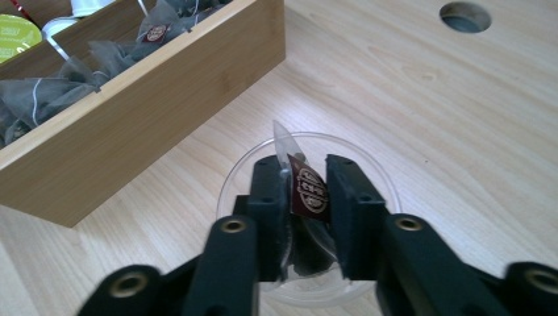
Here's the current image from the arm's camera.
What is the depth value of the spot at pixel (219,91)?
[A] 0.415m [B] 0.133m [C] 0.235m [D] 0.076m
C
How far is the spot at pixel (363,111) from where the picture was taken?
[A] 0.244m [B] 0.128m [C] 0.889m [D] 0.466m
A
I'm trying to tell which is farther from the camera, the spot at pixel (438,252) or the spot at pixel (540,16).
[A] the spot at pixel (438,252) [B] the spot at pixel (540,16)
B
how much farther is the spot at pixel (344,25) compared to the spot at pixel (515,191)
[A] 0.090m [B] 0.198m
A
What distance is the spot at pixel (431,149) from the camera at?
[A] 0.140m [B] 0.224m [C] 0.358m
B
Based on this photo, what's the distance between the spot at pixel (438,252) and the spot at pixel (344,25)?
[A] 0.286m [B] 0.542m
A
